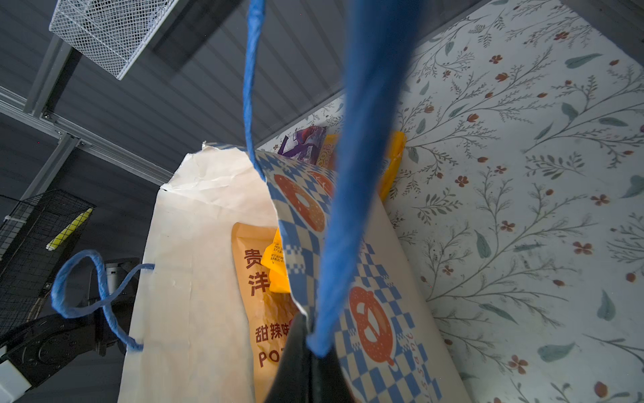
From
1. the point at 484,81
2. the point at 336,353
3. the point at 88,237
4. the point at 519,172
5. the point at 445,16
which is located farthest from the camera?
the point at 88,237

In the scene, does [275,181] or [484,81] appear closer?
[275,181]

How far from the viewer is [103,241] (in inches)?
27.72

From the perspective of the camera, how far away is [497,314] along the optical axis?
0.842 ft

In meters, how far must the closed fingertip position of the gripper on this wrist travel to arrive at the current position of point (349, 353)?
0.034

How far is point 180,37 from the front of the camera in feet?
1.662

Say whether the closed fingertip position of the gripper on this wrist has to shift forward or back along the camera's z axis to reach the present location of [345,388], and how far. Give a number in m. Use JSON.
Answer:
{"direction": "back", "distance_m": 0.035}

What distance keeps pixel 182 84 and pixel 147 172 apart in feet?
1.402

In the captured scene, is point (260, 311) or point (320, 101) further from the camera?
point (320, 101)

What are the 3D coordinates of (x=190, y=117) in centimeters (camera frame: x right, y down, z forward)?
(-36.6, -22.6, 69.1)

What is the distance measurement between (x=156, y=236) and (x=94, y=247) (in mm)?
628

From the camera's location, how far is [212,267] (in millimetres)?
297

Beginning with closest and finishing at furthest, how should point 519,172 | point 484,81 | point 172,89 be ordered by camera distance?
point 519,172 < point 484,81 < point 172,89

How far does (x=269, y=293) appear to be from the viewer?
0.948 feet

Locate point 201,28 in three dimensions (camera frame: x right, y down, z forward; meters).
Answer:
(-0.236, -0.344, 0.493)

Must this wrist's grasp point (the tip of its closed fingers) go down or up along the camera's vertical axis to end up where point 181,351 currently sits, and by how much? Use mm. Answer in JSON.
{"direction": "down", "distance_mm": 102}

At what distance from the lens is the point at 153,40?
0.512m

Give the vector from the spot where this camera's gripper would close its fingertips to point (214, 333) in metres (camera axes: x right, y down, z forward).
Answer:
(-0.110, 0.099, 0.169)

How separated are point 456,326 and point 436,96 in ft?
1.163

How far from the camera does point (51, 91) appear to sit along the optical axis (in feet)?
1.931

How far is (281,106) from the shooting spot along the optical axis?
665mm

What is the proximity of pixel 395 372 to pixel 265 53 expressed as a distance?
0.605m

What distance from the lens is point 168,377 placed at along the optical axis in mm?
217

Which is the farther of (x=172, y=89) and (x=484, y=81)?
(x=172, y=89)

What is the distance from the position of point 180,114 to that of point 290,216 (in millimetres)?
721

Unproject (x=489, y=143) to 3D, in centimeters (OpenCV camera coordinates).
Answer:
(26.4, -7.2, 33.1)

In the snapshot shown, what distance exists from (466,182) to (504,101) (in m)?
0.134
